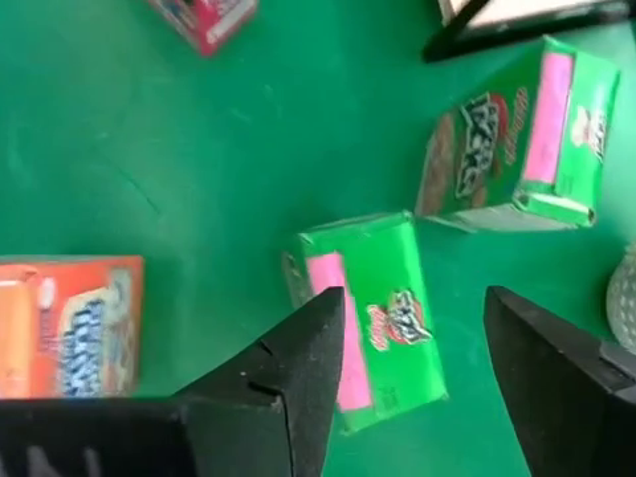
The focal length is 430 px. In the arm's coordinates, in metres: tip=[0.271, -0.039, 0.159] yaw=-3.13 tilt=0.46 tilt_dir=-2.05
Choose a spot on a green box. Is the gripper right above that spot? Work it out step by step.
Green box: pixel (366, 325)
Spot straight below the gripper: (392, 296)
Offset right in the picture ≈ -0.008 m
Offset up in the picture ≈ -0.009 m
Picture right, in the arm's axes = (cos(yaw), sin(yaw)) = (cos(-3.13), sin(-3.13)) = (-1.000, -0.012)
Picture up, in the arm's axes = (-sin(yaw), cos(yaw)) = (0.012, -1.000)
Move = offset right × picture right + offset up × picture up = -0.008 × (-1.000, -0.012) + (-0.009) × (0.012, -1.000) = (0.008, 0.009) m
New position = tip + move = (0.271, -0.039) + (0.008, 0.009) = (0.279, -0.030) m
Length of the move = √(0.008² + 0.009²) = 0.012 m
Lined up (within 0.02 m)? 0.012 < 0.02, so yes
